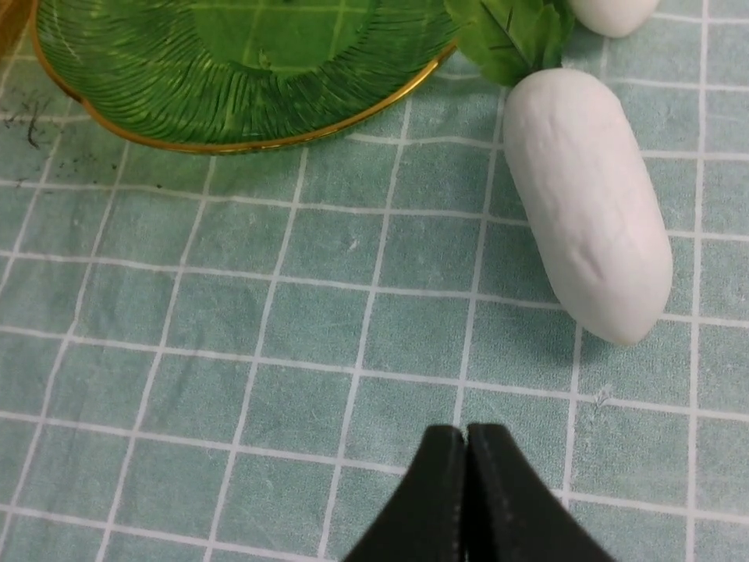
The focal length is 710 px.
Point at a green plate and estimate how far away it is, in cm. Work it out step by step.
Pixel: (203, 75)
Endpoints: (51, 76), (426, 76)
Size in the image = 426 - 51 = 375 px
Real size ~ 18.4 cm
Depth = focal length * real size / size in the image = 710 * 18.4 / 375 = 34.8 cm
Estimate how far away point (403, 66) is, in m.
0.363
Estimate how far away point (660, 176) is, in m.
0.329
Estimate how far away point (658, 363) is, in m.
0.299
